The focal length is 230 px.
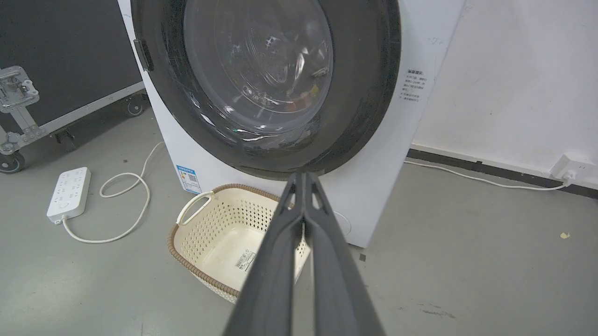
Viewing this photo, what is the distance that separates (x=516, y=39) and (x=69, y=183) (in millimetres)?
1567

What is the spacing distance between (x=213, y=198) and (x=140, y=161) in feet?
1.848

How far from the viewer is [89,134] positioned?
1.113m

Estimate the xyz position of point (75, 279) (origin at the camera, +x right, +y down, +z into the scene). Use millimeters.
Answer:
(-574, 296, 563)

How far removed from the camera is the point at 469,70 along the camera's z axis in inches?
29.34

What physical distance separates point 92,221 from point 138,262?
0.263 m

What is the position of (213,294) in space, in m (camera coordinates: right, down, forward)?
(-0.204, 0.313, 0.550)

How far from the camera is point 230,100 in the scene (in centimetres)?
52.3

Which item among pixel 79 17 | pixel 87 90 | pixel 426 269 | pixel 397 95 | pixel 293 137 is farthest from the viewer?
pixel 87 90

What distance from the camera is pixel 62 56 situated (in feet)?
2.744

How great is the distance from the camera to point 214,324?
50.0 cm

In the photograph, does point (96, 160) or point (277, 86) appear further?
point (96, 160)

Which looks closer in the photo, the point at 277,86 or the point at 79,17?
the point at 277,86

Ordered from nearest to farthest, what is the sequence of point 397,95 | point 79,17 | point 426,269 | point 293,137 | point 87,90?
point 397,95
point 293,137
point 426,269
point 79,17
point 87,90

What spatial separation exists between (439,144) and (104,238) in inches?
48.29

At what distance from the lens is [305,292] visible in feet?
1.851

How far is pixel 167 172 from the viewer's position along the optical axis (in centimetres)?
88.9

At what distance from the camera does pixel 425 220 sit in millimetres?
747

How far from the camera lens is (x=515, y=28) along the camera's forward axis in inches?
25.17

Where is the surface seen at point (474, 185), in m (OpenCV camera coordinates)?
(0.698, 0.078, 0.878)

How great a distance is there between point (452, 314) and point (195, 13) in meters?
0.865

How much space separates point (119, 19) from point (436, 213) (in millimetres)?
1541

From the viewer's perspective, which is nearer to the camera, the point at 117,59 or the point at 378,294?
the point at 378,294
